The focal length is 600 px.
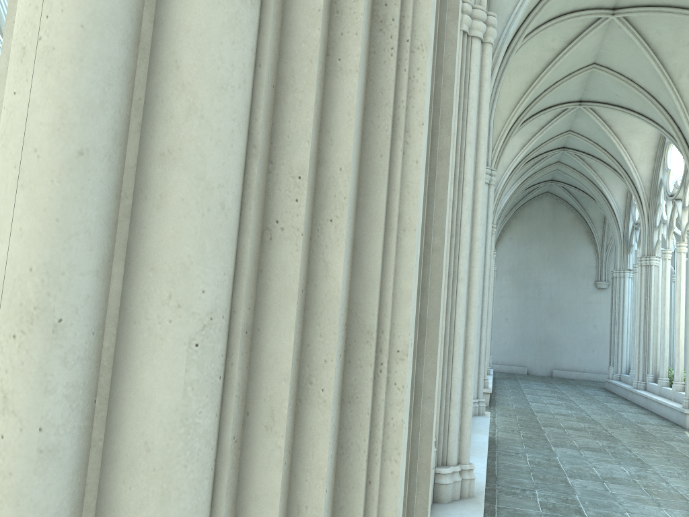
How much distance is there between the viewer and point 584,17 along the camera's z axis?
35.6 feet

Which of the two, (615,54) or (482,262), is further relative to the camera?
(615,54)

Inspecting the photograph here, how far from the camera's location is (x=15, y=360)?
561 millimetres

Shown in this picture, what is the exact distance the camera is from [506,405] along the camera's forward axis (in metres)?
13.3

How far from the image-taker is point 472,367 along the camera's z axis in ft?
14.6

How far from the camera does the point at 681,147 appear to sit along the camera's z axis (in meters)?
12.9

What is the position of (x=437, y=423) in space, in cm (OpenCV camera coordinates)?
(66, 117, 423)

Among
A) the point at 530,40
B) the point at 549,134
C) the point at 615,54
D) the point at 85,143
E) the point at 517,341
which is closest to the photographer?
the point at 85,143

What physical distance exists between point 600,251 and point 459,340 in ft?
74.0

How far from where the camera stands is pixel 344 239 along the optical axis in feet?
2.38

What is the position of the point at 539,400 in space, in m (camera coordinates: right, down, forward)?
(4.93, 3.57, 15.04)

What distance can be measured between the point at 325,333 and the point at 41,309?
1.01 feet

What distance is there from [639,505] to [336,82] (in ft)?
21.0

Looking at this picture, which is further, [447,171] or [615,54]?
[615,54]

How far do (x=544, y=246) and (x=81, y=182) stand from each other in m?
26.4

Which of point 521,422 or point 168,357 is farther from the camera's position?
point 521,422

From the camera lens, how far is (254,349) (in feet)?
2.31

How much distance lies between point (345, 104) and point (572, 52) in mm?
13263

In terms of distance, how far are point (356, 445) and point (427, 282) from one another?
0.49 meters

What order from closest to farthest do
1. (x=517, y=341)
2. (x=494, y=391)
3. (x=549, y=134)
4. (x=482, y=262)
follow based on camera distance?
(x=482, y=262)
(x=494, y=391)
(x=549, y=134)
(x=517, y=341)

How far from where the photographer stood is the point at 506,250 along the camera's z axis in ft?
84.6

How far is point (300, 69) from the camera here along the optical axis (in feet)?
2.41

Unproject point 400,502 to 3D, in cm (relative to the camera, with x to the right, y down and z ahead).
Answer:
(7, 31, 77)
